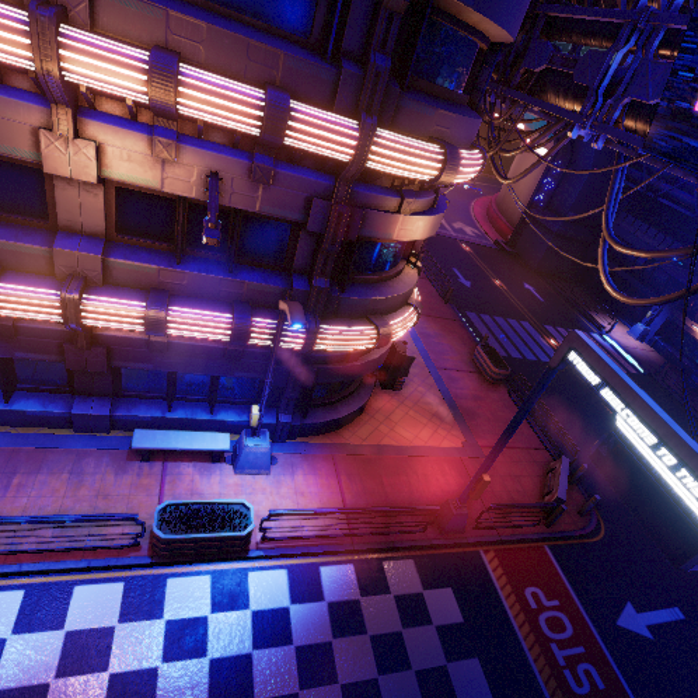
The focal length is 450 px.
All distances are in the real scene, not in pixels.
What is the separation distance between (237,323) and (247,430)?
146 inches

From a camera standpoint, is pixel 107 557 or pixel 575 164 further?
pixel 575 164

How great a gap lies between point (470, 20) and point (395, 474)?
12.0 metres

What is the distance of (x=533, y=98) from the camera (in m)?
13.7

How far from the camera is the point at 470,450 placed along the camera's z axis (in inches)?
655

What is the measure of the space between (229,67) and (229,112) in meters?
1.00

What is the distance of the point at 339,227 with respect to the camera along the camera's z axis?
10.6 meters

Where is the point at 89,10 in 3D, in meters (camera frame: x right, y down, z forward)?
(-4.09, -5.32, 7.95)

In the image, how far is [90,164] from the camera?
916 cm

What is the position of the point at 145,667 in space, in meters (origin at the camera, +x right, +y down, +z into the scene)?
(-4.07, 6.42, 8.72)

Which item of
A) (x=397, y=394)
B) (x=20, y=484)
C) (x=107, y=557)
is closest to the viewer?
(x=107, y=557)

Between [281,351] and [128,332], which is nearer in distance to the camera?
[128,332]

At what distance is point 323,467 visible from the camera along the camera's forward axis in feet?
46.1

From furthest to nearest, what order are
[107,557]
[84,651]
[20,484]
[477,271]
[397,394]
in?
1. [477,271]
2. [397,394]
3. [20,484]
4. [107,557]
5. [84,651]

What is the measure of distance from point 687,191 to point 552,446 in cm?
2500

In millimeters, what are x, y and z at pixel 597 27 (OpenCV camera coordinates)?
(6610, -8410, 12246)

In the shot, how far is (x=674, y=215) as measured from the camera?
33113 millimetres

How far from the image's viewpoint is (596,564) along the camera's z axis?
548 inches

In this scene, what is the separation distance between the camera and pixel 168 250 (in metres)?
11.0

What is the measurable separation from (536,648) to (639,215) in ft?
121

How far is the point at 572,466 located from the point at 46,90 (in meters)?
19.7

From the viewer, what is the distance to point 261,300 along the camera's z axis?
459 inches

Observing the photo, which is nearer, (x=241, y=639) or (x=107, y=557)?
(x=241, y=639)
